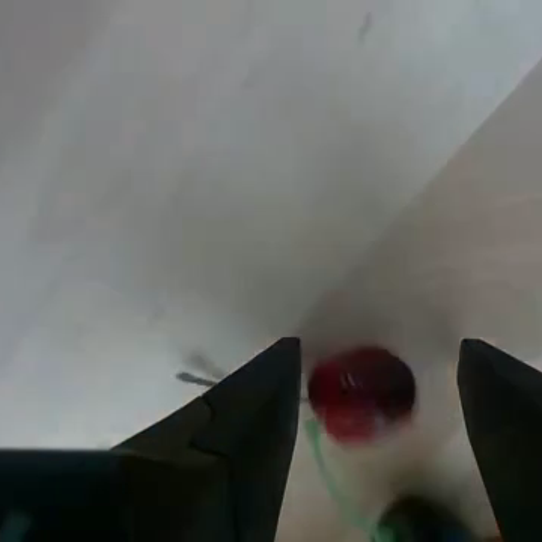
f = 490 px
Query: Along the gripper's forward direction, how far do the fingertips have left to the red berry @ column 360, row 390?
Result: 0.014 m
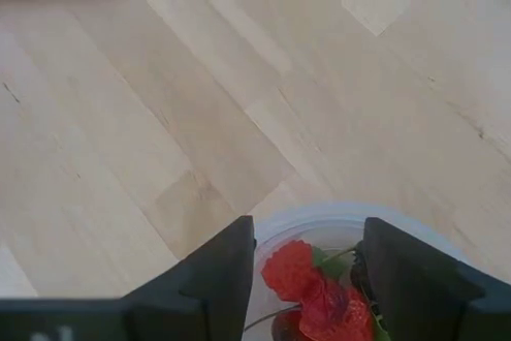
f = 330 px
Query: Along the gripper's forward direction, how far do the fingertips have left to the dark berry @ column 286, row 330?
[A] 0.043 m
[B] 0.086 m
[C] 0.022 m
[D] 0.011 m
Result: [A]
